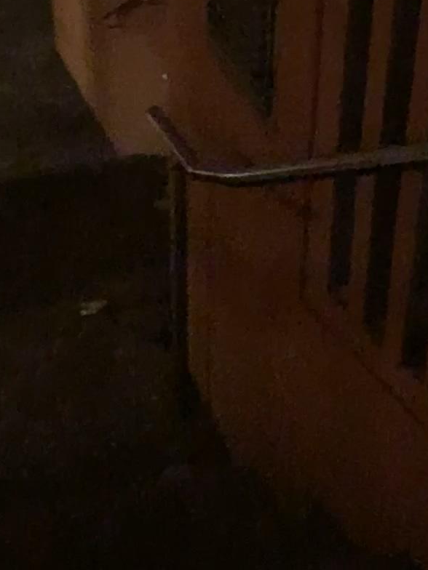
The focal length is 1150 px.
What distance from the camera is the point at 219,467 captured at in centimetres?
296

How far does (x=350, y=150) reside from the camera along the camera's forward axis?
1977 mm

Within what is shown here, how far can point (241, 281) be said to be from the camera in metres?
2.62

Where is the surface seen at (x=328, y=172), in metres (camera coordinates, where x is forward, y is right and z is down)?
(2.06, 0.20, -0.20)

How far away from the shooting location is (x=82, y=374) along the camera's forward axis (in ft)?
11.5

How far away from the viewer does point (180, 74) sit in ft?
9.23

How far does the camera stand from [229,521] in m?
2.51

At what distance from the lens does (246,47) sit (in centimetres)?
241

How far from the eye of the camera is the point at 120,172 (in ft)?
16.0

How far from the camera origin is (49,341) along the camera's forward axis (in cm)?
366
